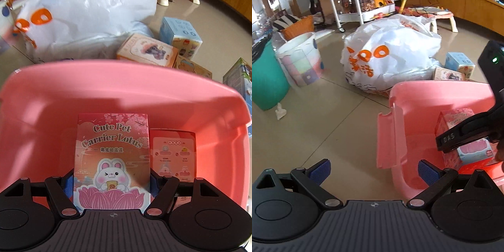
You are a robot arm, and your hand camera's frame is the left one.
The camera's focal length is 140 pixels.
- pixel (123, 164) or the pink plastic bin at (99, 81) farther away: the pink plastic bin at (99, 81)
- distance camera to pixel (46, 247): 3.0 cm
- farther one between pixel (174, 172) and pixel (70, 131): pixel (70, 131)
